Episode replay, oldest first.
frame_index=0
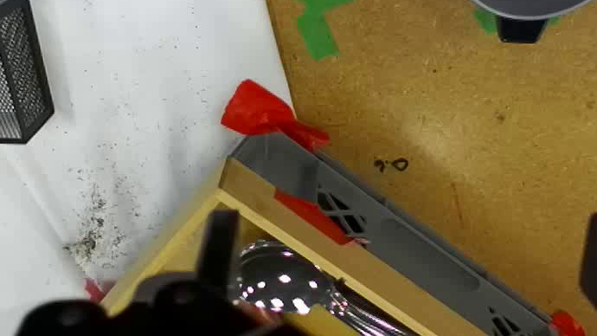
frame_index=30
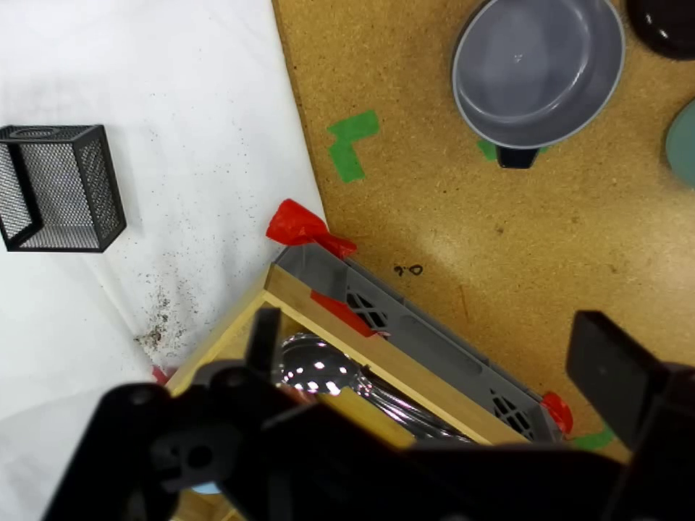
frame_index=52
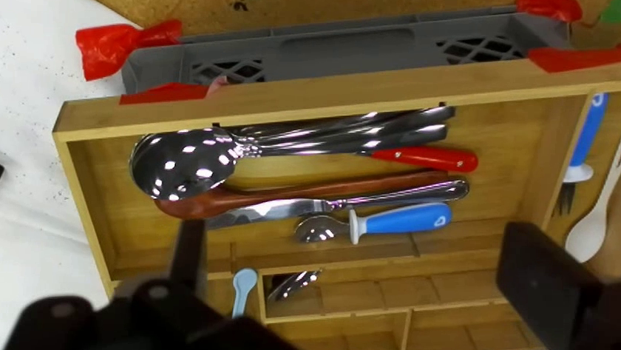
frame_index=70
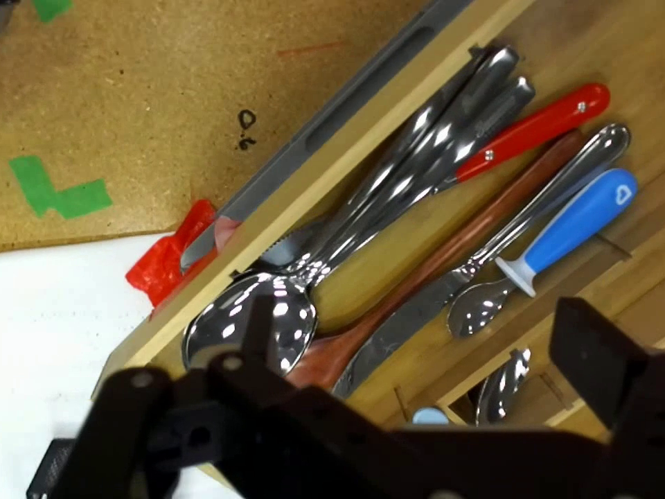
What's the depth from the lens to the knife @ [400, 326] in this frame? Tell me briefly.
Looks like 29.2cm.
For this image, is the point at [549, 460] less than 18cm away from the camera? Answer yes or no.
Yes.
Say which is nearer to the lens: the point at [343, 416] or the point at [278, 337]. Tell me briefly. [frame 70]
the point at [343, 416]
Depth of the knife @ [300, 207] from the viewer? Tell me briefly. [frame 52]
Looks like 43.0cm.
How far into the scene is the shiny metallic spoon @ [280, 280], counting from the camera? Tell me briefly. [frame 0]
43.0cm.
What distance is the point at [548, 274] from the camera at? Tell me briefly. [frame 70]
Maybe 29.1cm.
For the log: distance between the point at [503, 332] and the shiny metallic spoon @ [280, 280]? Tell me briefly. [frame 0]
25.9cm or so.
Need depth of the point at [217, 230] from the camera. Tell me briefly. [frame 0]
About 14.3cm.
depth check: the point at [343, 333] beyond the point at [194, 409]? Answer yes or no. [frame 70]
Yes.
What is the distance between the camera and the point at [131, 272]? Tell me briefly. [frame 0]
48.6cm from the camera.
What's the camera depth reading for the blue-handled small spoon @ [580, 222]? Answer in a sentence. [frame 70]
It's about 27.0cm away.
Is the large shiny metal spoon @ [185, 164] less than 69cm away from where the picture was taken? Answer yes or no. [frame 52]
Yes.
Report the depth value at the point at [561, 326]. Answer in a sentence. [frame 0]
The point at [561, 326] sits about 63.5cm away.
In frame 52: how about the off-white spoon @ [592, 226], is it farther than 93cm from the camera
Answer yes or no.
No.
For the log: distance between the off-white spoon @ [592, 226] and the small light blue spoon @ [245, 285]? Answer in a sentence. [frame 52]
I get 31.0cm.
